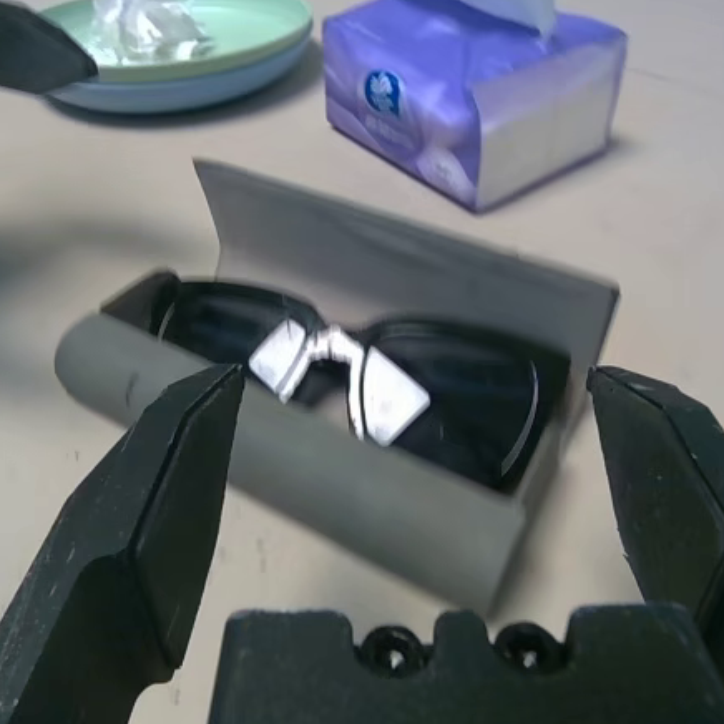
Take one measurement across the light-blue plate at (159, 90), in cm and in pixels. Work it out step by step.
Physical size: about 13.1 cm
Opposite edges: (81, 107), (297, 62)
Size in the image = sqrt((297 - 81)^2 + (107 - 62)^2) = 221 px
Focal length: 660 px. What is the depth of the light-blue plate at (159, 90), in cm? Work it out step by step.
Distance = focal length * physical size / size in the image = 660 * 13.1 / 221 = 39.1 cm
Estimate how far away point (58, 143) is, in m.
0.359
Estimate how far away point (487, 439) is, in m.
0.185
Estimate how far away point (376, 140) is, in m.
0.332
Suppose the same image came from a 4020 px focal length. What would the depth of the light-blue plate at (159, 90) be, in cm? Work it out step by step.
Distance = focal length * physical size / size in the image = 4020 * 13.1 / 221 = 238.3 cm
